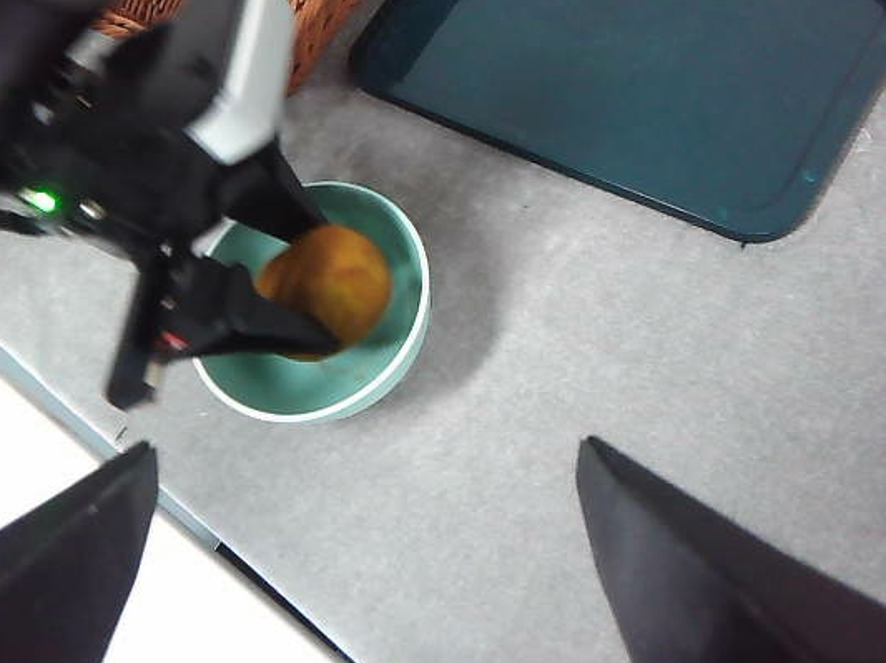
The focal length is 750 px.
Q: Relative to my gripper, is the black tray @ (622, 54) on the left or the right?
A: Right.
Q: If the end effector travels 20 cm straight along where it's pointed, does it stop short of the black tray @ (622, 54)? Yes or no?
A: Yes.
